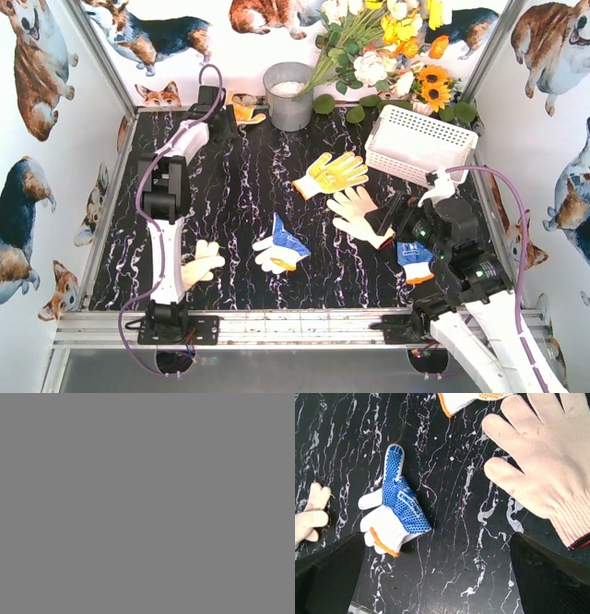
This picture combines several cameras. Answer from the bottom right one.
depth of the table near x=436, y=542: 16 in.
depth of the white knit glove near x=555, y=463: 13 in.
depth of the surface at x=295, y=496: 24 in.
depth of the surface at x=561, y=502: 12 in.
depth of the surface at x=557, y=410: 13 in.
depth of the surface at x=372, y=533: 17 in.
d(the table near x=436, y=542, the surface at x=561, y=502): 7 in.
